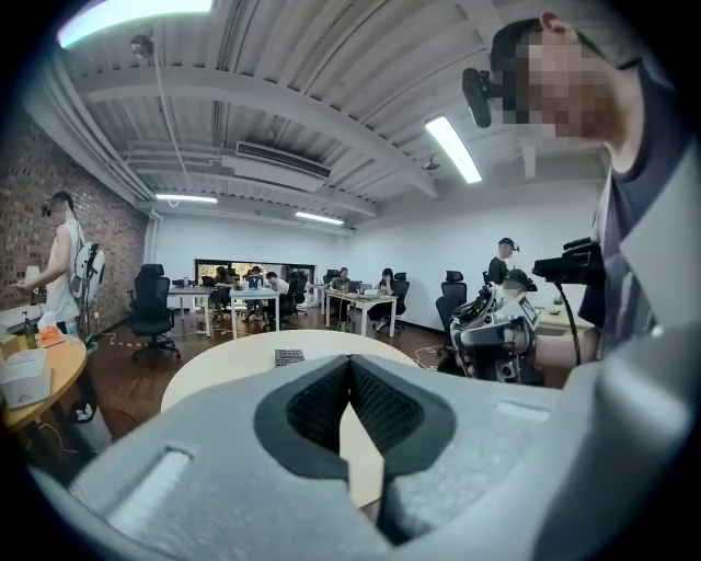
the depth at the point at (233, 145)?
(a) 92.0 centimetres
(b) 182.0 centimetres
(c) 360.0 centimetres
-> (b) 182.0 centimetres
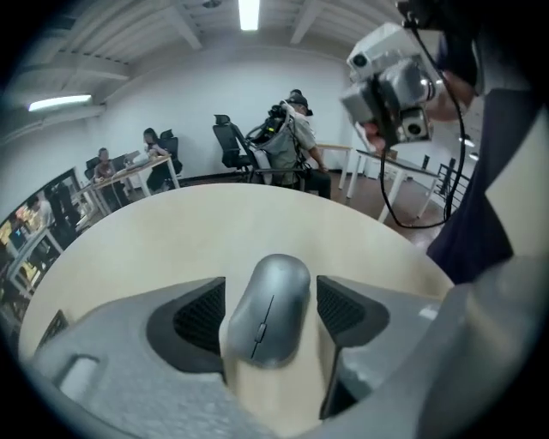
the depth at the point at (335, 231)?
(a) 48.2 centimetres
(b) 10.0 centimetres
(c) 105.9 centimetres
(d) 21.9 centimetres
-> (d) 21.9 centimetres
